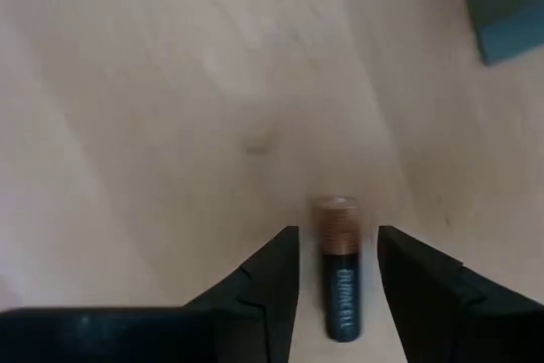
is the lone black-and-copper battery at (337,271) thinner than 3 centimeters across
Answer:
yes
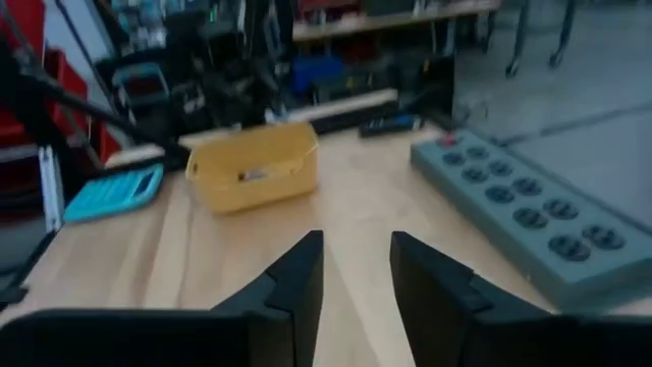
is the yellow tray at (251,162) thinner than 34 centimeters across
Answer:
yes
